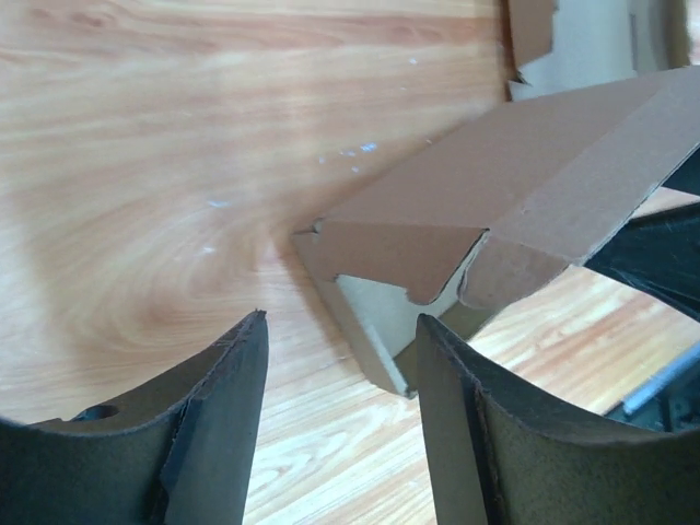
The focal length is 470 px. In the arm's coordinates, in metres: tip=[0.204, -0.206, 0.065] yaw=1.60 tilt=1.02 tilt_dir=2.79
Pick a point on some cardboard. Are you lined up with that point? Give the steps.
Cardboard: pixel (496, 210)
Where the gripper would land if it went straight down: (268, 309)
Offset right in the picture ≈ 0.029 m
Offset up in the picture ≈ 0.034 m
Picture right, in the arm's axes = (cos(yaw), sin(yaw)) = (cos(1.60), sin(1.60)) = (-0.029, 1.000)
Picture up, in the arm's axes = (-sin(yaw), cos(yaw)) = (-1.000, -0.029)
Move = offset right · picture right + offset up · picture up = 0.029 · (-0.029, 1.000) + 0.034 · (-1.000, -0.029) = (-0.035, 0.028) m
New position = tip + move = (0.204, -0.206) + (-0.035, 0.028) = (0.169, -0.178) m
Length of the move = √((-0.035)² + 0.028²) = 0.045 m
Lined up (within 0.02 m)? 0.045 ≥ 0.02, so no
